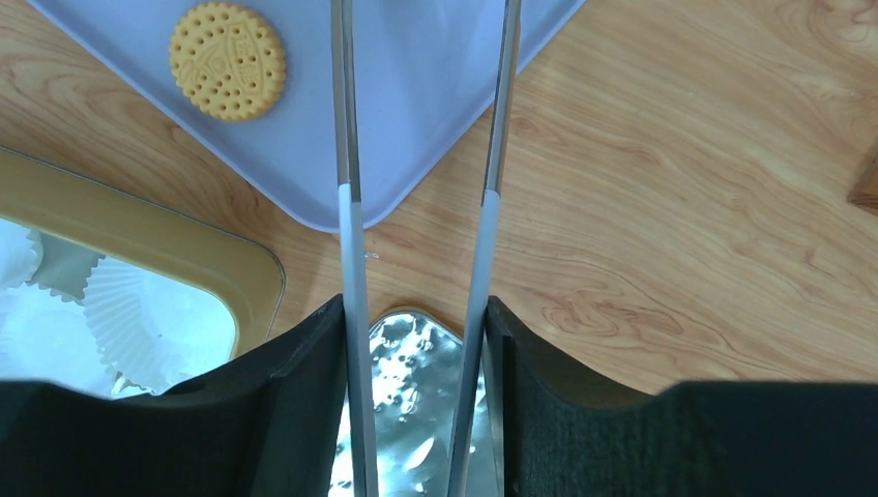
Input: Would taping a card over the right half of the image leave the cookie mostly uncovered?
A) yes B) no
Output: A) yes
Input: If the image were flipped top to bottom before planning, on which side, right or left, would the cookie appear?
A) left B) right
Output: A) left
